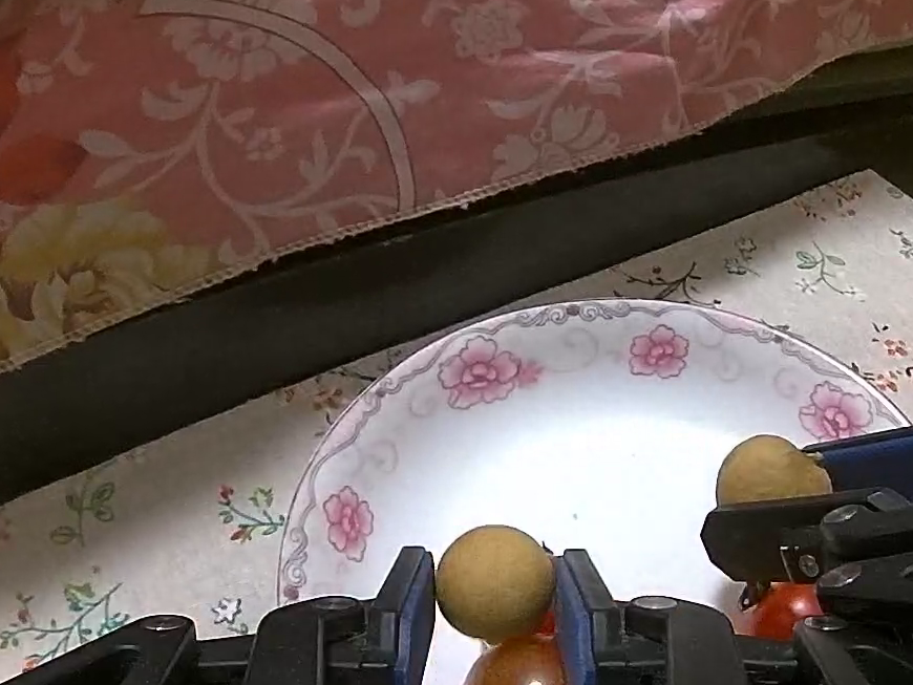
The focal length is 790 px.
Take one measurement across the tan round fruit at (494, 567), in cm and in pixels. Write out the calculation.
True size: about 2.4 cm
Opposite edges: (494, 526), (494, 642)
Size in pixels = 642 - 526 = 116 px
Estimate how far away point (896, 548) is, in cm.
11.6
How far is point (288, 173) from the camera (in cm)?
23.2
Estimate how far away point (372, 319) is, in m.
0.28
